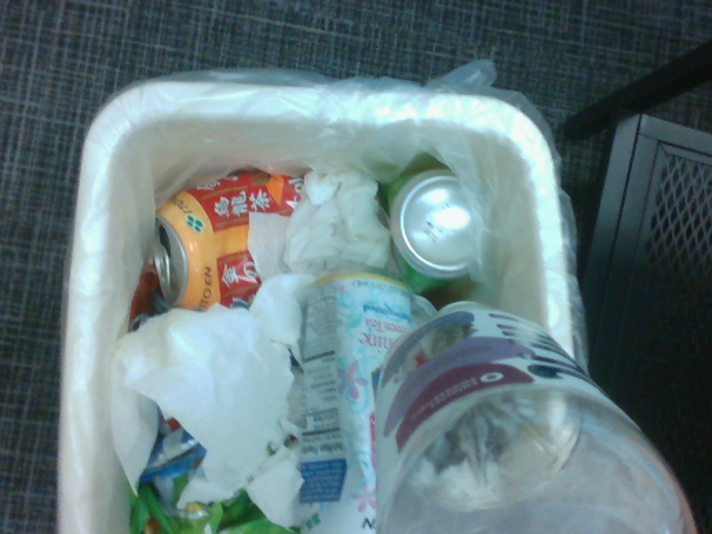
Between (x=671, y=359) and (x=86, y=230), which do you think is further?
(x=671, y=359)

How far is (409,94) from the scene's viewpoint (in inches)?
16.95

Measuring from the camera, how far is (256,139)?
17.85 inches

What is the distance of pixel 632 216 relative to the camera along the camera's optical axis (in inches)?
25.28

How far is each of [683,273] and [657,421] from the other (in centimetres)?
11.5

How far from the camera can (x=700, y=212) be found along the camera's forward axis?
0.65 m

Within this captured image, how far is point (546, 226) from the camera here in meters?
0.42

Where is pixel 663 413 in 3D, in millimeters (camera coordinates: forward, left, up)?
(644, -233, -111)

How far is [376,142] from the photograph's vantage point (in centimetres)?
45.4

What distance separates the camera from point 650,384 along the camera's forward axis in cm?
64.3

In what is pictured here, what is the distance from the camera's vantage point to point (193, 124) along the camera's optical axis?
0.42 meters

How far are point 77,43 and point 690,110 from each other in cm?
50.3

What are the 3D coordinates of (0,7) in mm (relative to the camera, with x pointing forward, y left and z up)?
(601, 256, 188)

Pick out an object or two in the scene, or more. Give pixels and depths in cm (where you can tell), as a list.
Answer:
- bottle [519, 464]
- trash bin [90, 256]: 40.4 cm

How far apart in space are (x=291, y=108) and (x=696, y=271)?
15.09 inches

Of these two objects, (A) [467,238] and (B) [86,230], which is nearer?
(B) [86,230]

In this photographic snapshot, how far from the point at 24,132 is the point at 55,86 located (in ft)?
0.13

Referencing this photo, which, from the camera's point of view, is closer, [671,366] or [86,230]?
[86,230]
